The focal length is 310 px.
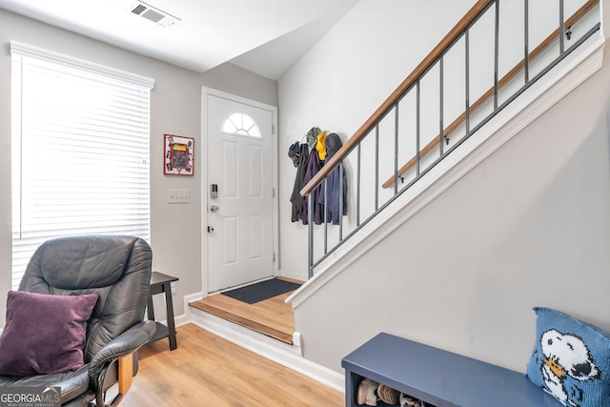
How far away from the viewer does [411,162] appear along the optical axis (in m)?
2.52

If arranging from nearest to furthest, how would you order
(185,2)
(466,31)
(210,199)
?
(466,31) → (185,2) → (210,199)

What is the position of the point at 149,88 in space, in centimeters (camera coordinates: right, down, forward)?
(-137, -101, 276)

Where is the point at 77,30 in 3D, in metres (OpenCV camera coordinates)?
(-1.69, -1.29, 2.34)

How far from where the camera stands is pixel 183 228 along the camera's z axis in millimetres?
2994

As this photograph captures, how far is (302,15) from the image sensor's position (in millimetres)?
2334

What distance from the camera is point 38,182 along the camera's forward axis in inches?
87.3

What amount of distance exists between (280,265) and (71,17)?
297cm

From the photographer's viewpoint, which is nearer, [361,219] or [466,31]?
[466,31]

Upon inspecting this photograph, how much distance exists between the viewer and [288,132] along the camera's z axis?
3.76 metres

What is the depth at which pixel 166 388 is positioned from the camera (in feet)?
6.59

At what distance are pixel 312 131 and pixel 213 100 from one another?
1.07m

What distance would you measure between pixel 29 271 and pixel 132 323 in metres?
0.68

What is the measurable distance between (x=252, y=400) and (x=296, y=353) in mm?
417

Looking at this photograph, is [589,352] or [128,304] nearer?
[589,352]

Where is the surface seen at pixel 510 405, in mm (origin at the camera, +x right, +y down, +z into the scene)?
(740, 728, 1129)

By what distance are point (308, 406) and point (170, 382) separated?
0.95m

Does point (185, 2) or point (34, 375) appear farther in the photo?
point (185, 2)

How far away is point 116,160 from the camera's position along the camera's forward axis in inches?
102

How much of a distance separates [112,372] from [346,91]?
9.50 ft

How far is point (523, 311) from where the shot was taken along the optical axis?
1.31m

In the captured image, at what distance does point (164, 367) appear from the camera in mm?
2254

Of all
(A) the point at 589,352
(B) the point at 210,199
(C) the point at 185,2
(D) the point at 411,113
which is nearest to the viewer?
(A) the point at 589,352
